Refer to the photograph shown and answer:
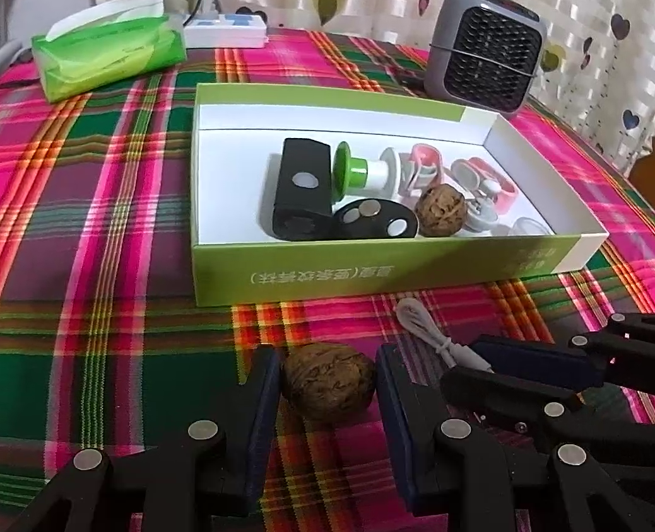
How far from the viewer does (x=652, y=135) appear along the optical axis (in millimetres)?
705

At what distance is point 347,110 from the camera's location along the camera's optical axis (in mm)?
258

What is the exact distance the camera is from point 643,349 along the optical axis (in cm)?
11.1

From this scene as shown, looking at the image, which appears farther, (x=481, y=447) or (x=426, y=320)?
(x=426, y=320)

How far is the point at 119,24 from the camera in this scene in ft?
0.866

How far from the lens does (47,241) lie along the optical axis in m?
0.158

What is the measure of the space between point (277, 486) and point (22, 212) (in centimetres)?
19.1

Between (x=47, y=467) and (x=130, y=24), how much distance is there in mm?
349

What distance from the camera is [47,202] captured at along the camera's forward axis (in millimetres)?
175

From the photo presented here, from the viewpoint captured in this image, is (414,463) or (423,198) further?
(423,198)

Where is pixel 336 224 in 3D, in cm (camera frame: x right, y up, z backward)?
(0.4, 2.0, -18.3)

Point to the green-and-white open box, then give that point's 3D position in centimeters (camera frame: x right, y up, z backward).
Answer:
[391, 274], at (2.8, -0.4, -16.7)

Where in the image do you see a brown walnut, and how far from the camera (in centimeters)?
(328, 382), 10.9 centimeters

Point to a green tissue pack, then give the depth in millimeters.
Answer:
(107,53), 258 millimeters

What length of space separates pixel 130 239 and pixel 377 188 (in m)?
0.131

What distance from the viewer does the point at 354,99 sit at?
253 mm

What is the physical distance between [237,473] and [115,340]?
94 millimetres

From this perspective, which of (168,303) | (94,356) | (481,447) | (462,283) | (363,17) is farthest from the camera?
(363,17)

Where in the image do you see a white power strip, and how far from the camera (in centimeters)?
(227, 31), 36.6 centimeters

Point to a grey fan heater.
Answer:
[486, 47]

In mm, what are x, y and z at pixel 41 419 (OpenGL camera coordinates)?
(-105, -57, -106)

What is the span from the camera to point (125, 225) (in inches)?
6.92
